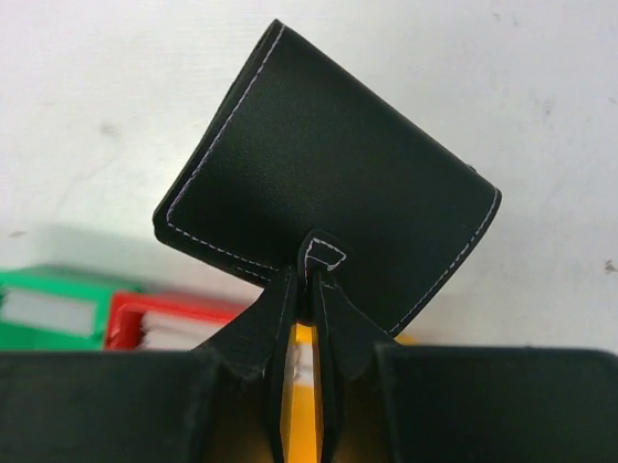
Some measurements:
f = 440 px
**does the camera sit more than 210 millimeters from the black stitched leather pouch at (326, 190)
True or false?**
False

**does the camera sit more than 200 millimeters from pixel (96, 32)
True or false?**
True

**does the camera sit more than 32 millimeters from pixel (279, 359)
True or false?**
True

**does the camera sit more than 220 millimeters from pixel (532, 292)
True or false?**
True

**does the camera sit more than 150 millimeters from pixel (176, 308)
True or false?**
True

**does the camera sit more than 300 millimeters from pixel (376, 179)
True or false?**
False

**depth of pixel (217, 321)
I need it in millimetres.**
309 millimeters

